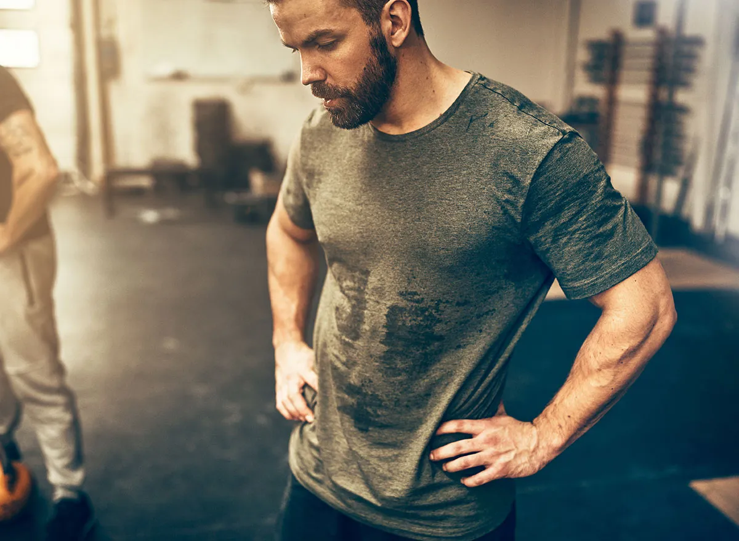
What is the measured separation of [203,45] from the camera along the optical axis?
7.45 meters

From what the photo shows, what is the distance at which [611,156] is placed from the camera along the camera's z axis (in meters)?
7.08

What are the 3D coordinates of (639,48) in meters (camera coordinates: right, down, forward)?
(2.51, -2.06, 6.64)

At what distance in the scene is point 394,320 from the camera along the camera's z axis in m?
1.03

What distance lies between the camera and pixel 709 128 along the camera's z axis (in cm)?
564

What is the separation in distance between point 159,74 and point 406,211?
7.13 m

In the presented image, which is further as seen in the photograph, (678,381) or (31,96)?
(31,96)

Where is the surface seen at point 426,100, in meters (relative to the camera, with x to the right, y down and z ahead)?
(0.08, -0.24, 0.99)

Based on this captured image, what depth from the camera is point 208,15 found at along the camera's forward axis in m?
7.38

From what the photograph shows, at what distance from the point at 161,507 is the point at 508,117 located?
1860 millimetres

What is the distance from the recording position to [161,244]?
18.2 ft

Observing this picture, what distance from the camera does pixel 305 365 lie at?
1.25 metres

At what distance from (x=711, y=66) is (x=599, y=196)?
5.47m

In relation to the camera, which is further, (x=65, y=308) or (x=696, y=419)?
(x=65, y=308)

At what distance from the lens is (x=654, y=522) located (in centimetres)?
227

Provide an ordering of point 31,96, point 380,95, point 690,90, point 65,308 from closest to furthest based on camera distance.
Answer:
point 380,95, point 65,308, point 690,90, point 31,96

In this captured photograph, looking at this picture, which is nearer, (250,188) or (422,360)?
(422,360)

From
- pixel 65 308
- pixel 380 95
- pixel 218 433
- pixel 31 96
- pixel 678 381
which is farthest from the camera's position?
pixel 31 96

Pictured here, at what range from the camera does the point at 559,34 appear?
7.52 m

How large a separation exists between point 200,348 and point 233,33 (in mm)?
4874

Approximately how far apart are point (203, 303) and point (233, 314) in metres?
0.29

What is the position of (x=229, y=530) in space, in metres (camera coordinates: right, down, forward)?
(-0.43, 0.80, 2.19)

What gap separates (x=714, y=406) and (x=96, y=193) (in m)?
6.27
